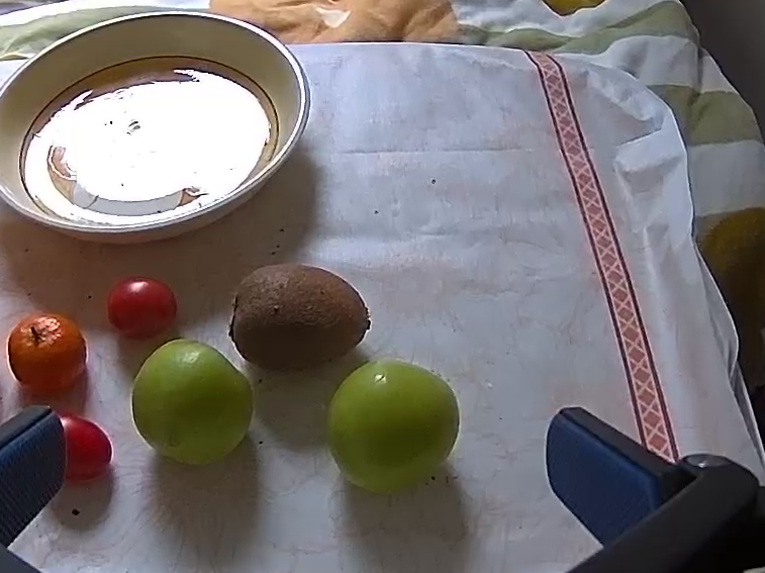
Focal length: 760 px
### Across, is the small tomato at (140, 307) bigger than 83 millimetres? Format: JSON
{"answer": false}

### To grasp the green apple at (393, 423), what opening width is needed? In mm, please. No need to be exact. Format: JSON
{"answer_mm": 54}

### When you look at this photo, can you tell me which of the two, the green apple at (393, 423) or the bowl at (2, 120), is positioned farther away from the camera that took it? Format: JSON
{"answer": "bowl"}

### Let me know the depth of the small tomato at (140, 307). In mm, please. No need to be exact. Format: JSON
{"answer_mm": 359}

